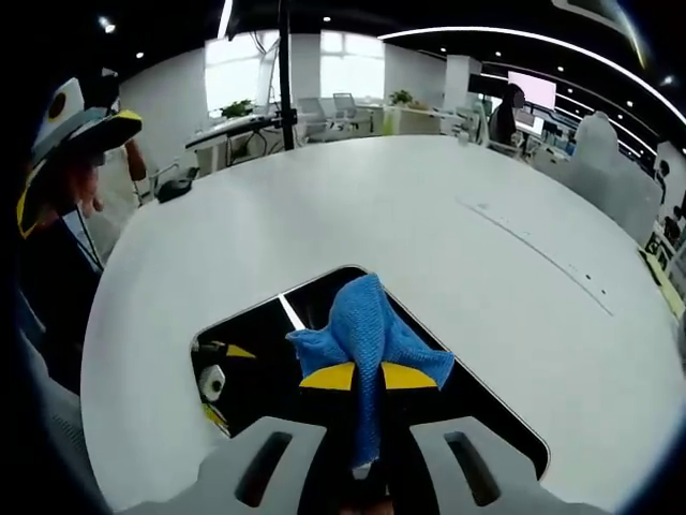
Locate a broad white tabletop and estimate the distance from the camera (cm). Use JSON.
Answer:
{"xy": [429, 214], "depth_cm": 27.8}

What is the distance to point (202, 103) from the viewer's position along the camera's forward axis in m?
2.55

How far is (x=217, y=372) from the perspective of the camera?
0.387 feet

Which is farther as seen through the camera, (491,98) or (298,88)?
(298,88)

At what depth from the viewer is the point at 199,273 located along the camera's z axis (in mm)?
196

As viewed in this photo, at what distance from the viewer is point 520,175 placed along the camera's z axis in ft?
1.58

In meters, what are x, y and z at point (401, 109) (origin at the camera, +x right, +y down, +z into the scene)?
(0.707, -2.369, 2.895)

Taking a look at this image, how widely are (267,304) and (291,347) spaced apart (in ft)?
0.14

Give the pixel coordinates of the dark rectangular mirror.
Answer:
(472,401)

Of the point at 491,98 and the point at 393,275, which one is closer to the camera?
the point at 393,275

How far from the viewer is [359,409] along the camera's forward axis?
9.1cm

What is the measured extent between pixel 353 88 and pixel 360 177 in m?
4.88

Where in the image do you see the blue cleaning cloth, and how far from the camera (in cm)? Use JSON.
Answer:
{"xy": [363, 322], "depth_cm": 12.1}

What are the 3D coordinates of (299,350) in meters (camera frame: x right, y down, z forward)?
(-0.034, 0.053, 0.126)

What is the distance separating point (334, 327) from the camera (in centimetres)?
12.9

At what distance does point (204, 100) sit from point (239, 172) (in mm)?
4171

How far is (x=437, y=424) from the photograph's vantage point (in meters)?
0.05

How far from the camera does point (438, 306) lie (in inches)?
6.67

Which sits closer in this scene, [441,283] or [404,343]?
[404,343]

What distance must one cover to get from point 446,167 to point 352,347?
1.501ft
